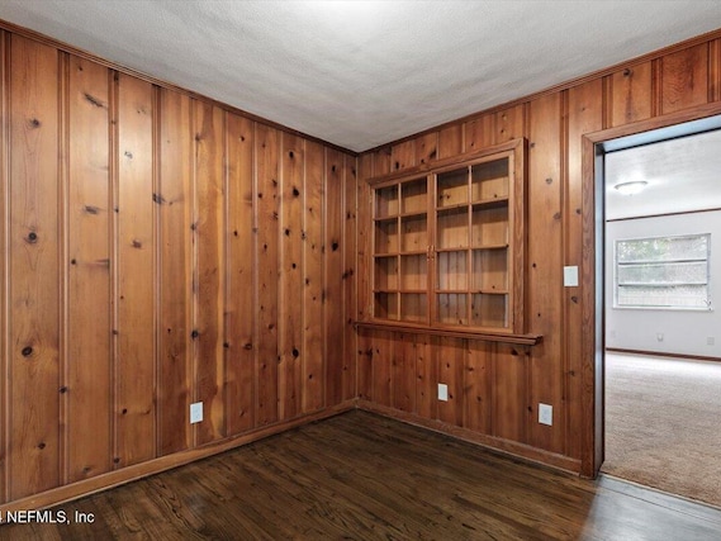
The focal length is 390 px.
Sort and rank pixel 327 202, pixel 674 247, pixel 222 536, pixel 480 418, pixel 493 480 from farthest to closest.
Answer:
pixel 674 247
pixel 327 202
pixel 480 418
pixel 493 480
pixel 222 536

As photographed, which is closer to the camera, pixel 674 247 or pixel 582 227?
pixel 582 227

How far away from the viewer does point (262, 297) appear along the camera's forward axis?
3.02 meters

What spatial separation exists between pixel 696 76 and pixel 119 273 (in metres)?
3.43

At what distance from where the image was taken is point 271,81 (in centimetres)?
246

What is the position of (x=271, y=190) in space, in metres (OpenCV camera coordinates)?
(-0.71, -0.64, 3.10)

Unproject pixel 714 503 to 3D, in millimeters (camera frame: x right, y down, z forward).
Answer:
(1927, 1271, 2103)

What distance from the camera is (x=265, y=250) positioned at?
10.0 ft

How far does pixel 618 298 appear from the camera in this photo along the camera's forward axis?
292 inches

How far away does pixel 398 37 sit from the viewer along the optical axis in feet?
6.61

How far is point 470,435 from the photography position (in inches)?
116

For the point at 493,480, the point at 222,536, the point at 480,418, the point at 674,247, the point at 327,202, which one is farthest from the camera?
the point at 674,247

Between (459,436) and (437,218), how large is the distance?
176 cm

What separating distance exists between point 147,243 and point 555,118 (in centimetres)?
279

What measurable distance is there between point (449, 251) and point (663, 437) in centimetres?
222

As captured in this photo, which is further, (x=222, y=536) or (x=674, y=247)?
(x=674, y=247)

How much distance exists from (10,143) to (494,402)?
3335 mm

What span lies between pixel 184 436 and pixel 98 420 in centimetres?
54

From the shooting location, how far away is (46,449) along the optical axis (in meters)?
2.03

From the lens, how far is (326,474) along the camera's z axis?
2420 millimetres

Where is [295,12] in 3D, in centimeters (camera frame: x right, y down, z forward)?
(-31, -122, 182)

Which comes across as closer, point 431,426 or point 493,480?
point 493,480

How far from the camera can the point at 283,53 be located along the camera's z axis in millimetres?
2155
